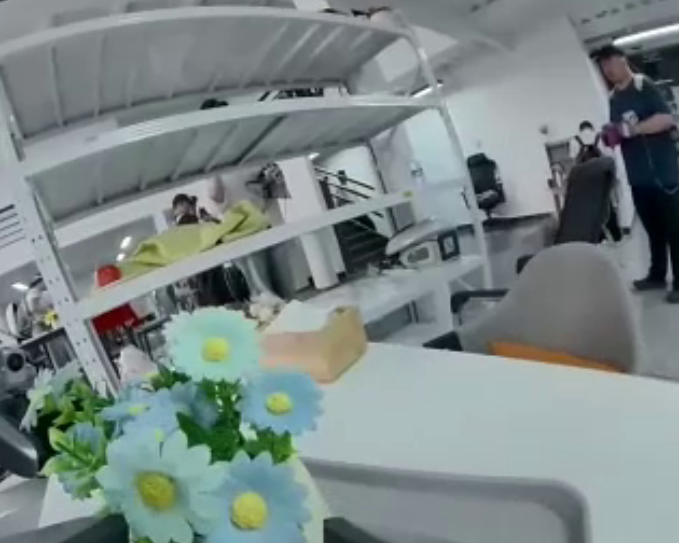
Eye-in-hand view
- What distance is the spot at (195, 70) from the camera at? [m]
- About 1.395m.
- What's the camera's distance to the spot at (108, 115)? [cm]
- About 130.7cm.
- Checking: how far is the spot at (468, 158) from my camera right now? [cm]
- About 553.2cm.
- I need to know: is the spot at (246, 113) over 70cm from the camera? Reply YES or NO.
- YES.
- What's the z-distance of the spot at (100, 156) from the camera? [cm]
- About 80.5cm.
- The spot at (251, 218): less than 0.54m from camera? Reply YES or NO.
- NO.
